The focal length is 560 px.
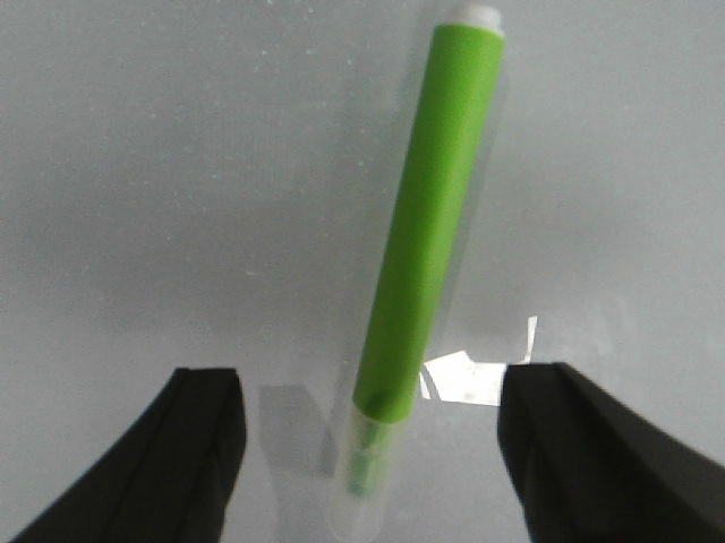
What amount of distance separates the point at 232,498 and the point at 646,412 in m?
0.114

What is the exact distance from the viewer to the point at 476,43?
11.5 centimetres

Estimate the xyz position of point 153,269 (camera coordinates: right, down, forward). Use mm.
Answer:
(-53, 3, 144)

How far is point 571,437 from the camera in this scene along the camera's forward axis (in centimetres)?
8.8

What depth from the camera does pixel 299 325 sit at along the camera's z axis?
0.478ft

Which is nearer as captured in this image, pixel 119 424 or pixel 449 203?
pixel 449 203

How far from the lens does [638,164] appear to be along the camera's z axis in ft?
0.442

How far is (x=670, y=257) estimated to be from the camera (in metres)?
0.139

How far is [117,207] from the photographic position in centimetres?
14.1

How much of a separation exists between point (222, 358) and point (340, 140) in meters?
0.065

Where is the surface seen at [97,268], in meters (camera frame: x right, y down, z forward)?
(-0.067, 0.003, 0.144)

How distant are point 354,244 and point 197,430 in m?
0.065

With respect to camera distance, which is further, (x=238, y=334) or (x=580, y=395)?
(x=238, y=334)

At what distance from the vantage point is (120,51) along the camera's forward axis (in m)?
0.133

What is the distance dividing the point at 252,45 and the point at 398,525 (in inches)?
5.21

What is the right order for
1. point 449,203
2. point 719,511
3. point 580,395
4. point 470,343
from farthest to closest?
point 470,343 → point 449,203 → point 580,395 → point 719,511

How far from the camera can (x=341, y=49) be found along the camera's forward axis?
13.2cm

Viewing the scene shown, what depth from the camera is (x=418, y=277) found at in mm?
127

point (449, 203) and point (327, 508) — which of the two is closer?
point (449, 203)

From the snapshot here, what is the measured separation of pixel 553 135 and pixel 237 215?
0.080 meters

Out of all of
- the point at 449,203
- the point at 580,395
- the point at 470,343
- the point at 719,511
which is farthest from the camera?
the point at 470,343

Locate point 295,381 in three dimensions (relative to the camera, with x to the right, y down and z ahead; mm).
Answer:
(-17, 33, 149)

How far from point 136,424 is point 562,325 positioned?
10.3 centimetres
